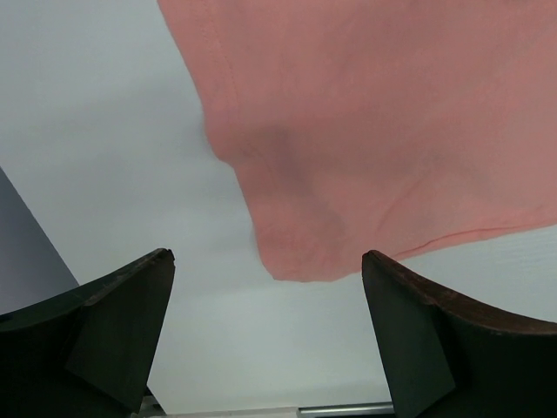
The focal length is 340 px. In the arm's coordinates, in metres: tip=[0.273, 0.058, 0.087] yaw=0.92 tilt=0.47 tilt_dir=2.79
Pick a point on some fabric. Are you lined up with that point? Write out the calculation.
Fabric: at (387, 126)
Spot straight below the gripper: (289, 189)
Error right in the picture ≈ 0.056 m
Error up in the picture ≈ 0.041 m
Picture right, in the arm's axes = (cos(yaw), sin(yaw)) = (cos(0.92), sin(0.92)) = (0.606, 0.796)
Picture up, in the arm's axes = (-sin(yaw), cos(yaw)) = (-0.796, 0.606)
Move = error right * picture right + error up * picture up = 0.056 * (0.606, 0.796) + 0.041 * (-0.796, 0.606) = (0.001, 0.069) m
Goal = tip + move = (0.273, 0.058) + (0.001, 0.069) = (0.274, 0.127) m
Distance to move = sqrt(0.001^2 + 0.069^2) = 0.069 m
Lined up (within 0.02 m)? 0.069 >= 0.02, so no
